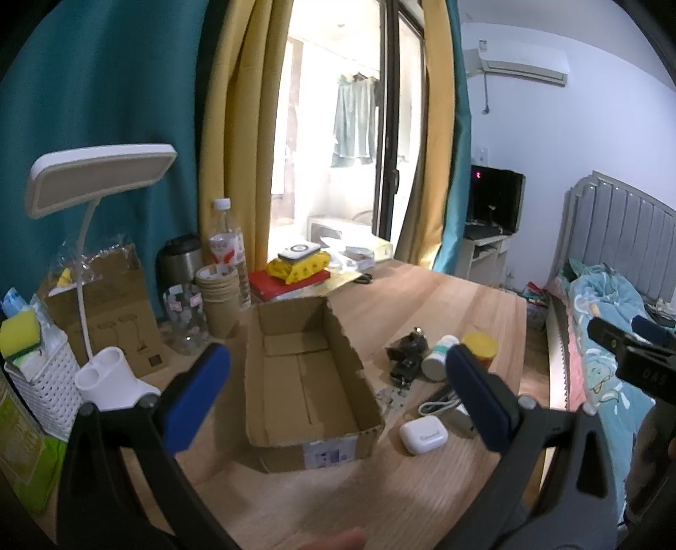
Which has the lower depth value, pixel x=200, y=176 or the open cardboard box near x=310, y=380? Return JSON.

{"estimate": "open cardboard box near x=310, y=380"}

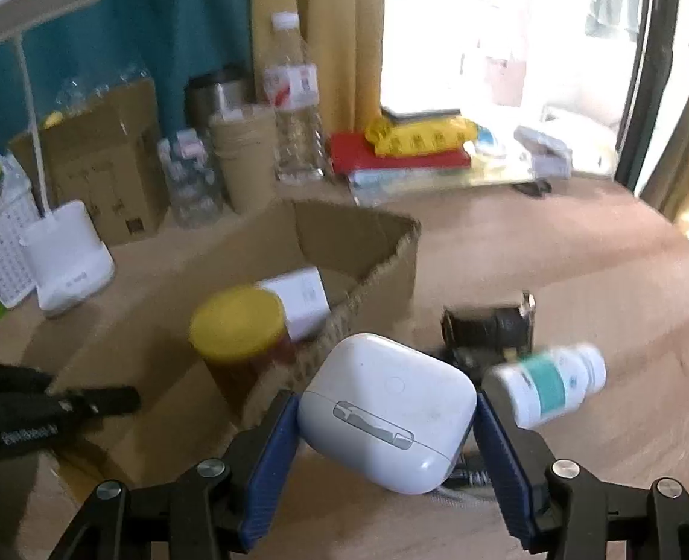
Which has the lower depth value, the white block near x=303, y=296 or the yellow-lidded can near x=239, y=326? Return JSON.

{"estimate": "yellow-lidded can"}

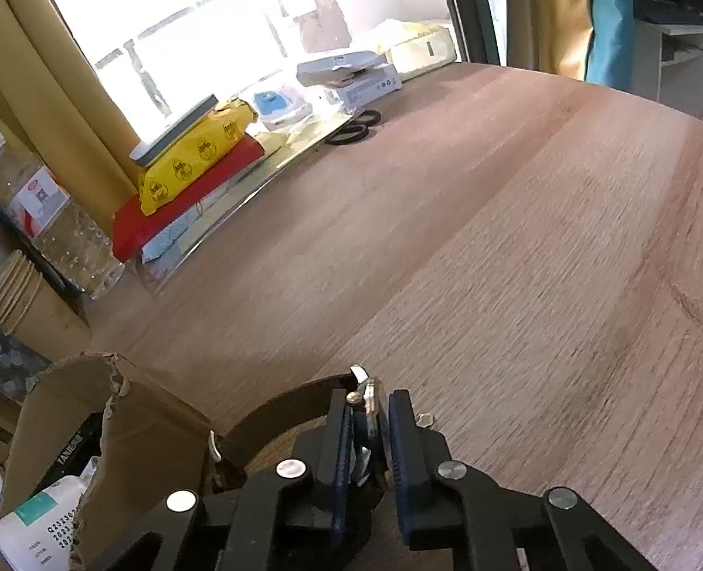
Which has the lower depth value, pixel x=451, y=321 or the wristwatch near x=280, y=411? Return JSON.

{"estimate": "wristwatch near x=280, y=411"}

